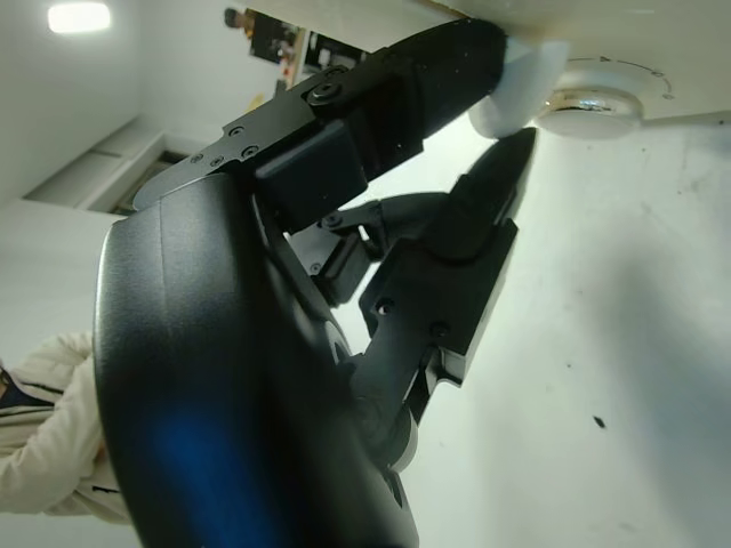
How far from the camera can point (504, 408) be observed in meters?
0.149

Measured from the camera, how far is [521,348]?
14.3 centimetres

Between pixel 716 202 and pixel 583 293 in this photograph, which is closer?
pixel 716 202

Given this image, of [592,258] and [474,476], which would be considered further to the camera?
[474,476]

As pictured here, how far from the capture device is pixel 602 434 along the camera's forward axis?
0.372 feet

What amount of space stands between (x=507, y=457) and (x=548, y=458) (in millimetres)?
20

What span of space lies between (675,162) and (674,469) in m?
0.090

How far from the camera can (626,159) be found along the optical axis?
11.1 centimetres

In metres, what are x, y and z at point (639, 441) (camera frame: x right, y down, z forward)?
(0.088, 0.055, 0.104)

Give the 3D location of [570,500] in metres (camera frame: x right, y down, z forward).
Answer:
(0.078, 0.086, 0.121)

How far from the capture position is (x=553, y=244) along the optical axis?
0.131 m

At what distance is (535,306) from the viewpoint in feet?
0.452

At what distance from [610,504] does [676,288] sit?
74 mm

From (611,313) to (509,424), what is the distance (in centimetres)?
6.5

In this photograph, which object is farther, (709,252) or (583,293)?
(583,293)

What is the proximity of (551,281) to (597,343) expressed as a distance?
0.027m

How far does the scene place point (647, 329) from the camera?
0.340 feet

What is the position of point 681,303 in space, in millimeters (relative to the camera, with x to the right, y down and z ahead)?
(94, 11, 96)

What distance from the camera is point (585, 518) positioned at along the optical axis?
116 millimetres

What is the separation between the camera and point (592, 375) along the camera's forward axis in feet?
0.385

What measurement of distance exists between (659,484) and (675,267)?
0.213ft
